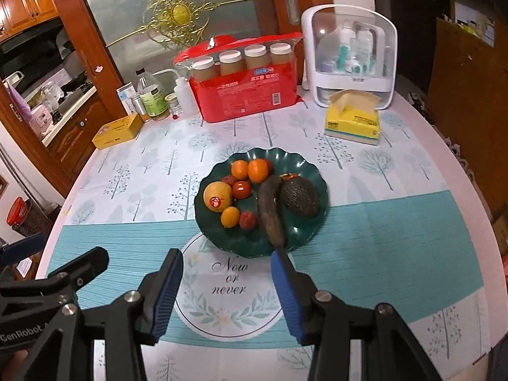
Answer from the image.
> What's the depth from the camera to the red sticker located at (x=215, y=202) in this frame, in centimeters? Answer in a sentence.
In this image, the depth of the red sticker located at (x=215, y=202) is roughly 38.1 centimeters.
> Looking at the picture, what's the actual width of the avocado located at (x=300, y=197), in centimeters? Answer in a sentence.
Measured across, the avocado located at (x=300, y=197) comes to 7.4 centimeters.
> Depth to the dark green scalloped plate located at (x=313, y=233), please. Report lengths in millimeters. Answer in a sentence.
The distance between the lens and the dark green scalloped plate located at (x=313, y=233) is 319 millimeters.
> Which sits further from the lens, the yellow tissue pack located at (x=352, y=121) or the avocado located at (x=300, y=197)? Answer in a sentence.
Of the avocado located at (x=300, y=197) and the yellow tissue pack located at (x=352, y=121), the one with the larger depth is the yellow tissue pack.
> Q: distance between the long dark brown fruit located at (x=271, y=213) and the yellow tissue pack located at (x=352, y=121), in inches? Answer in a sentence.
The segment joining the long dark brown fruit located at (x=271, y=213) and the yellow tissue pack located at (x=352, y=121) has a length of 11.8 inches.
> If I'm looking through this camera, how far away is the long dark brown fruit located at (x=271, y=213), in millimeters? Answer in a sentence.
From where the picture was taken, the long dark brown fruit located at (x=271, y=213) is about 345 millimeters away.
